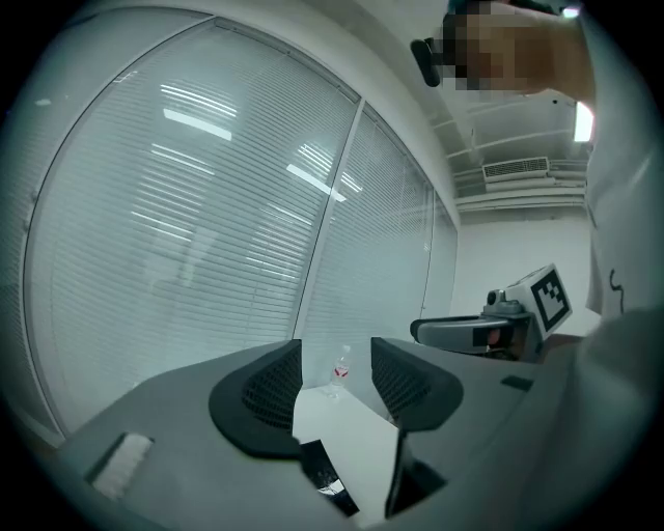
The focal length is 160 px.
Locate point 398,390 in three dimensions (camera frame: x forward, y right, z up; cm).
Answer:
(6.1, 3.2, -6.2)

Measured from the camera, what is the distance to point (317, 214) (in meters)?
0.61

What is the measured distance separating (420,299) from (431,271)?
30.1 cm

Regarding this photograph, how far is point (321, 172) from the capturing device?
61.0cm

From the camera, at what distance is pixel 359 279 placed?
75.8 cm

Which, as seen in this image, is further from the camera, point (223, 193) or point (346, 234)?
point (346, 234)

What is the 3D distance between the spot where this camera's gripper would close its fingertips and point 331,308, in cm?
57.3

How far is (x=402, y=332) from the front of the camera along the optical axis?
3.370 ft

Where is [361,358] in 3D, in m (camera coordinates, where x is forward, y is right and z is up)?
(0.791, 0.156, -0.526)

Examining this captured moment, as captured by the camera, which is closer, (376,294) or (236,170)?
(236,170)

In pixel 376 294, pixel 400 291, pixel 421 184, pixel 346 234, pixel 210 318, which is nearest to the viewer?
pixel 210 318

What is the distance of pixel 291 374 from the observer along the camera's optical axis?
7.5cm

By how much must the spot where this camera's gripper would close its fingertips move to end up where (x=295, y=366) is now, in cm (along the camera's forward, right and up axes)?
(-2.9, -3.0, -0.7)

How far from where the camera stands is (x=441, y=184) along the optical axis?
1.51 m

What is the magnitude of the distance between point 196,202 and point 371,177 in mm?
830

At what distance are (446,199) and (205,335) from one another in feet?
7.86

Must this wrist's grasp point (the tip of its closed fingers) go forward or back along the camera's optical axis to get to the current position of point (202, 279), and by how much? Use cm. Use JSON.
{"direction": "forward", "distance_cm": 27.6}

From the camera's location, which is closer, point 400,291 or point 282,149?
point 282,149

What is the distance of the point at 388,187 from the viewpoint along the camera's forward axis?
902 millimetres

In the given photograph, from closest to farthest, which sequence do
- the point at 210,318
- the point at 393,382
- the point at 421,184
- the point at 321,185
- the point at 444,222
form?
the point at 393,382
the point at 210,318
the point at 321,185
the point at 421,184
the point at 444,222

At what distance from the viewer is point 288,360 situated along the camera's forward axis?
0.246 feet

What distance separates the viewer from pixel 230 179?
41.1cm

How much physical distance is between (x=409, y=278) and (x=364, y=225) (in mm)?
554

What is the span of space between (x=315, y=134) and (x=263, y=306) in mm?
753

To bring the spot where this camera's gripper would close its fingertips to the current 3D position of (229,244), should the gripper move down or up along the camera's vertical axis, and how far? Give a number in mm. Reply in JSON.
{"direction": "up", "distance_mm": 116}

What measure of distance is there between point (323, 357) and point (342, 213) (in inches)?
25.91

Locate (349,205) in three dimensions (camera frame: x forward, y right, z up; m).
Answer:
(0.708, 0.073, 0.276)
